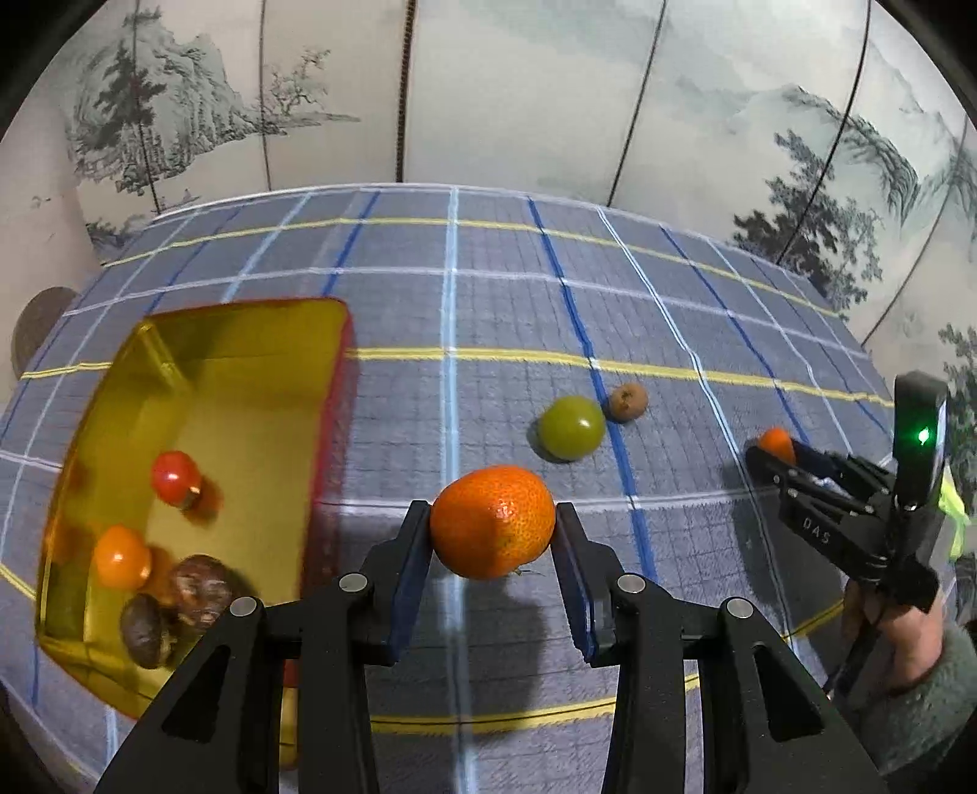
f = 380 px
1. Hooking the small red tomato-like fruit seen at (176, 477) and towing it rightward across the picture would take it which way, away from the centre or toward the centre?
toward the centre
2. A helper must lay a rope straight from the camera to one object. Which requires the longest rope, the small red tomato-like fruit seen at (176, 477) or the mandarin seen at (493, 530)?
the small red tomato-like fruit
3. Shifting my gaze from the green round fruit seen at (571, 427) to the small red tomato-like fruit seen at (176, 477) in this shot, do my eyes move right or left?
left
